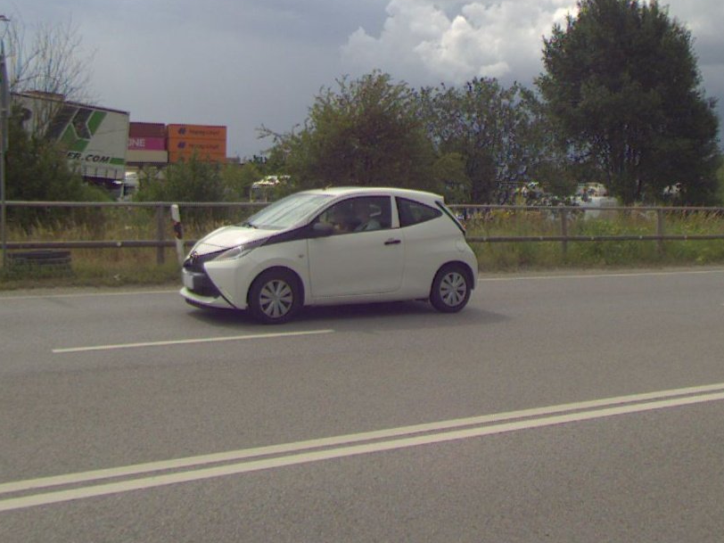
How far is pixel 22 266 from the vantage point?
473 inches

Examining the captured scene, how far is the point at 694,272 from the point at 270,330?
957 centimetres

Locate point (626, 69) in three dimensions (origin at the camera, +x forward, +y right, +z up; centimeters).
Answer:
(4642, 1421, 1045)

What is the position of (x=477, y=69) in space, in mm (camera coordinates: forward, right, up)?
(29890, 3995, 6679)

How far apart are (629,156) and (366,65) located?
28.0 m

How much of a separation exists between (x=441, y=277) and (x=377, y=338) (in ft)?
7.87

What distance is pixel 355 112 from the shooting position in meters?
23.6

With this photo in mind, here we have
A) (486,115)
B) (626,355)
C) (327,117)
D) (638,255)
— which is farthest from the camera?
(486,115)

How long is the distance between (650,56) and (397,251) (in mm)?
40692

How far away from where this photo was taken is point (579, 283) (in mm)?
13455

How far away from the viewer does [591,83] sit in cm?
4578

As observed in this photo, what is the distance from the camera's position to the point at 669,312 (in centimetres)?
1059

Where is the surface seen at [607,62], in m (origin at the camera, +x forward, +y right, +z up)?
(46.33, 13.21, 10.74)

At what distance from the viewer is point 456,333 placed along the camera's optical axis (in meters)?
8.69

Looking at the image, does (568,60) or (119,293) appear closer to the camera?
(119,293)

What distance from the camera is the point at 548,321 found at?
964cm

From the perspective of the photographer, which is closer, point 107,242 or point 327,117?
point 107,242

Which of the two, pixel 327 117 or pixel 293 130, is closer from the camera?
pixel 327 117

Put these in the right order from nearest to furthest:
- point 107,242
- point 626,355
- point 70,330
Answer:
point 626,355, point 70,330, point 107,242

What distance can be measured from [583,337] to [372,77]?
53.9 ft

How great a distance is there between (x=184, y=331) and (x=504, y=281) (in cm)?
440

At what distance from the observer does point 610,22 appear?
4714cm

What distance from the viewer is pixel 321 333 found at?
8.67m
